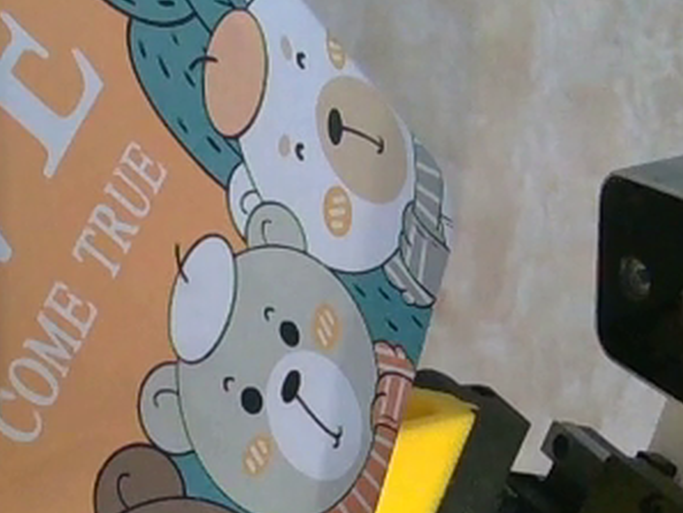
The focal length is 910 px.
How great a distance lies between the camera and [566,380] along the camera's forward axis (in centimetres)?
37.3

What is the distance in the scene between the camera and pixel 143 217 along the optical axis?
124 millimetres

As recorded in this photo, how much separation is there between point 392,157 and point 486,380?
0.170 meters

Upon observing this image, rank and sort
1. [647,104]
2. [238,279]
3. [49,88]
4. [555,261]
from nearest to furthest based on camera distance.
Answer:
[49,88], [238,279], [555,261], [647,104]

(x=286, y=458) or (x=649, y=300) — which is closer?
(x=286, y=458)

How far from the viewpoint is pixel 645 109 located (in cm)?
48.1

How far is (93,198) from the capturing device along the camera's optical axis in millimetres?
118

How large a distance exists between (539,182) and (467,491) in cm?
19.9

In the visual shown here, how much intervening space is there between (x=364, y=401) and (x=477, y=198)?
196mm

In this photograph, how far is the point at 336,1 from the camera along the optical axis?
29.4cm

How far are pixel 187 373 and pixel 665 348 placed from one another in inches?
3.84

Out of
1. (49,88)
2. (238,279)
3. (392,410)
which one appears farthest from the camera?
(392,410)

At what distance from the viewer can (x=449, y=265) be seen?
0.320 metres

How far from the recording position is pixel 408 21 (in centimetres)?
32.4

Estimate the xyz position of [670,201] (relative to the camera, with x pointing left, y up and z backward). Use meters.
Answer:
(-0.058, 0.009, -0.171)

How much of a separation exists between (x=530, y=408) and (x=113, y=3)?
0.260 m

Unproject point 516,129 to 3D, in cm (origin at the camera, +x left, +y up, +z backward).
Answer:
(-6.8, 4.9, -37.3)

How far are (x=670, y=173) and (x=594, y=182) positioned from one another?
248 millimetres

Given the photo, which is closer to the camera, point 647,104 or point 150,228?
point 150,228

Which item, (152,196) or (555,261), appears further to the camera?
(555,261)

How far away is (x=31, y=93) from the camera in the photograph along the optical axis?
4.44 inches

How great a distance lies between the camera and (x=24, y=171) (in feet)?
0.361

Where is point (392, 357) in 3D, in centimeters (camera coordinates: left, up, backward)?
(-0.9, -1.8, -16.4)
